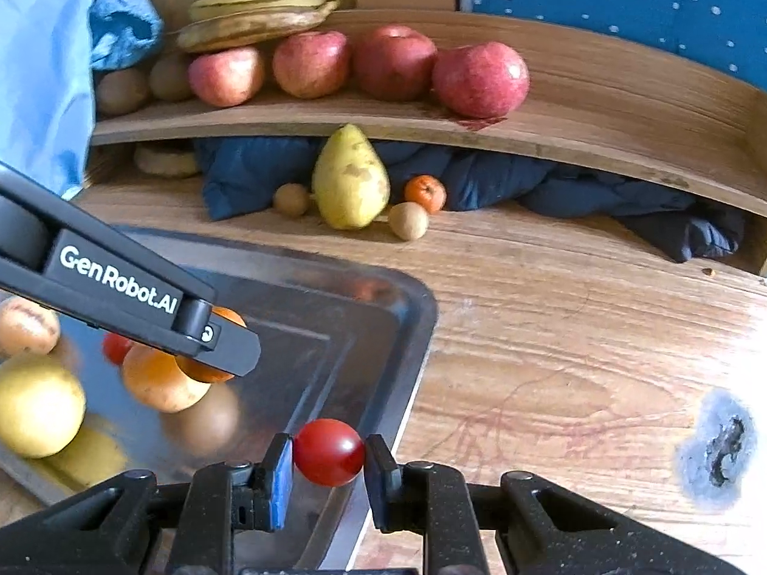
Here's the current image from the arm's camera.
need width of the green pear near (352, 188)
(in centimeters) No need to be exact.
5 cm wide.
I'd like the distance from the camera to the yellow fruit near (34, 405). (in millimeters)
The camera is 188 mm from the yellow fruit near (34, 405).
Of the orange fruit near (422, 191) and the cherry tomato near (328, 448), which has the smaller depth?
The closer one is the cherry tomato.
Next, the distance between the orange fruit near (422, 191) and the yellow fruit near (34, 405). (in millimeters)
279 mm or so.
